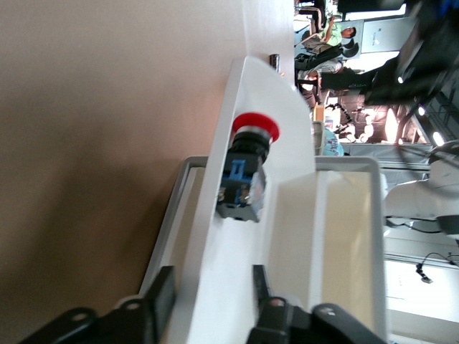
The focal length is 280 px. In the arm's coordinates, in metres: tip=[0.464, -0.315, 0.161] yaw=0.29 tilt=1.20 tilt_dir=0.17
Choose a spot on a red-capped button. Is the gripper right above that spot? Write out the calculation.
Red-capped button: pixel (246, 161)
Spot straight below the gripper: (26, 239)
Offset right in the image ~ 0.041 m
Offset up in the image ~ 0.065 m
Image right, in the arm's axes = (cos(yaw), sin(yaw)) = (cos(0.29), sin(0.29)) = (0.958, 0.286)
Image up, in the arm's axes = (-sin(yaw), cos(yaw)) = (-0.286, 0.958)
Move = offset right * image right + offset up * image up = 0.041 * (0.958, 0.286) + 0.065 * (-0.286, 0.958) = (0.021, 0.074) m
Target = tip + move = (0.464, -0.315) + (0.021, 0.074) = (0.485, -0.241) m
Length of the move = sqrt(0.021**2 + 0.074**2) = 0.077 m
Lined up (within 0.02 m)? 0.077 >= 0.02, so no
